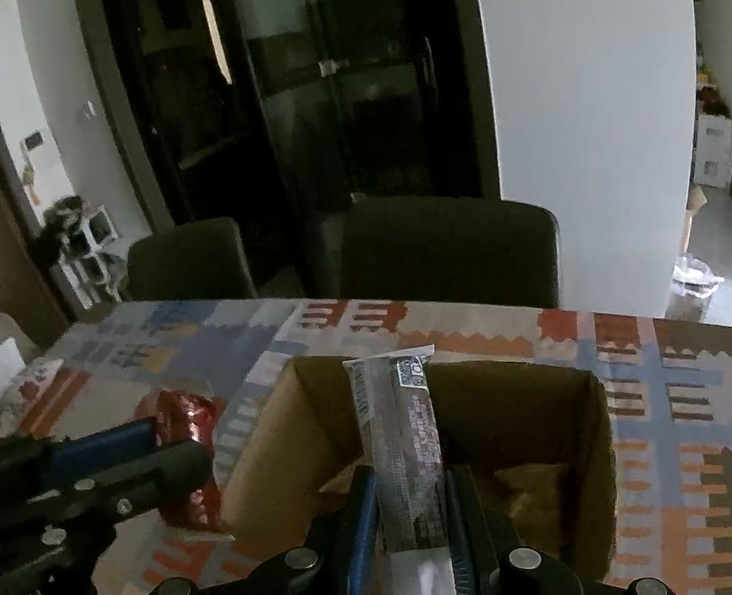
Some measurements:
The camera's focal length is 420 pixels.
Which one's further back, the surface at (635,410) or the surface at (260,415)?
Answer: the surface at (635,410)
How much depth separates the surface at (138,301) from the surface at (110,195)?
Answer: approx. 868 mm
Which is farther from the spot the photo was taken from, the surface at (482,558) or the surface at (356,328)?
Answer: the surface at (356,328)
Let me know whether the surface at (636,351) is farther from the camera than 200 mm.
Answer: yes
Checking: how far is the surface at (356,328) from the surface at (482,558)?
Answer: approx. 536 mm
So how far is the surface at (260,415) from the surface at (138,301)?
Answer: approx. 809 mm
